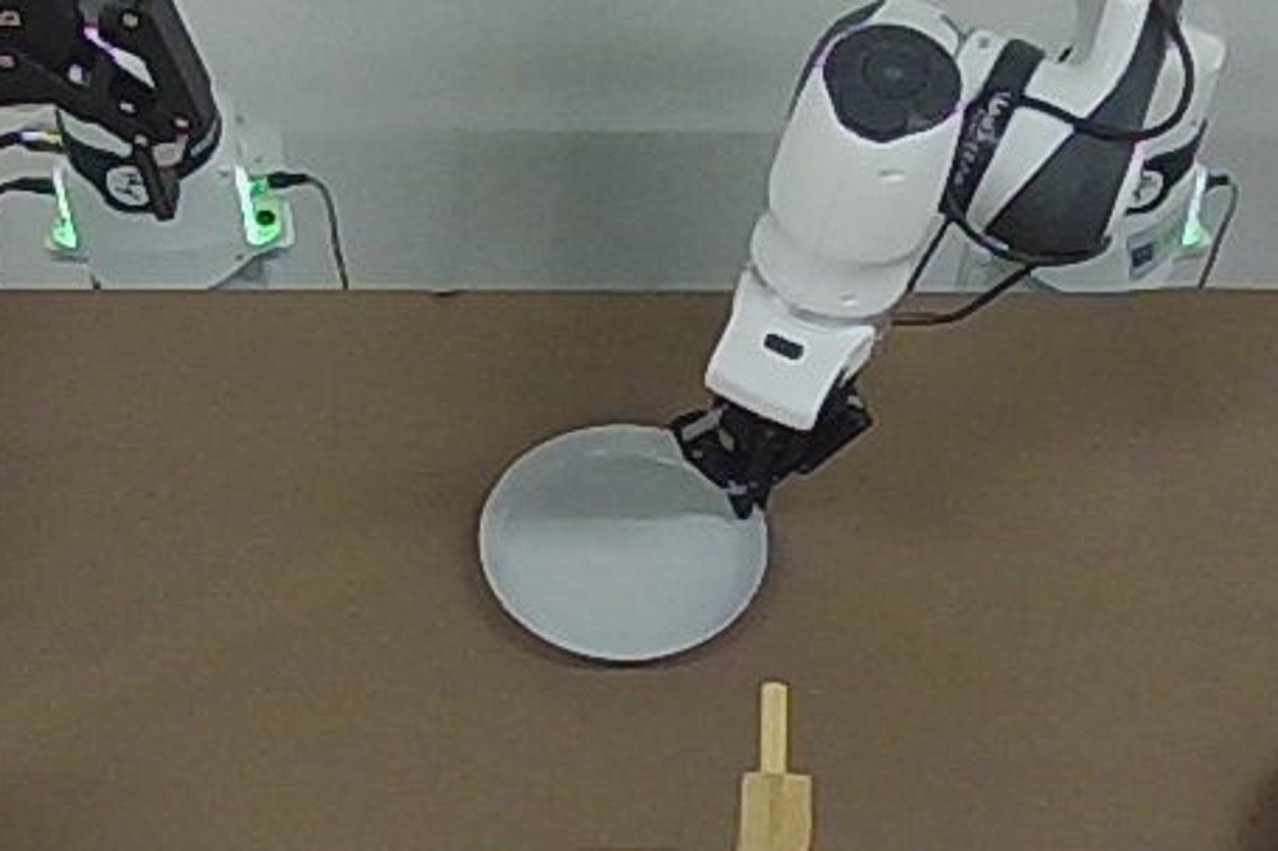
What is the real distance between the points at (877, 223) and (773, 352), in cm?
9.5
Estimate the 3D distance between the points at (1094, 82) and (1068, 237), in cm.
7.9
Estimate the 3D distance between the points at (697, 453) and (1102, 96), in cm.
30.6
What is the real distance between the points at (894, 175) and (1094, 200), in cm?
12.7
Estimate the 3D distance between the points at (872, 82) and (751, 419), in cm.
24.9
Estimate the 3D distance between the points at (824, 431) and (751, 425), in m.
0.069
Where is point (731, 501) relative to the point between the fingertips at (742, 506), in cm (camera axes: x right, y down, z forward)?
-0.8, -0.2, -2.2
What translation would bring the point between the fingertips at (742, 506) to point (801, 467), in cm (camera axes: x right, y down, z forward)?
3.6, -2.3, -3.9
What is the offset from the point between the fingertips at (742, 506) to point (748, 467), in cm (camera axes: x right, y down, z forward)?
0.0, -2.1, -6.5
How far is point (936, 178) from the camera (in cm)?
86.2
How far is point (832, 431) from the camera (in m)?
1.080
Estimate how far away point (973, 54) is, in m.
0.906
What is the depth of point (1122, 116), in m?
0.891
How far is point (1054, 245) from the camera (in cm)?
92.6
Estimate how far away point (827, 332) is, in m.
0.929
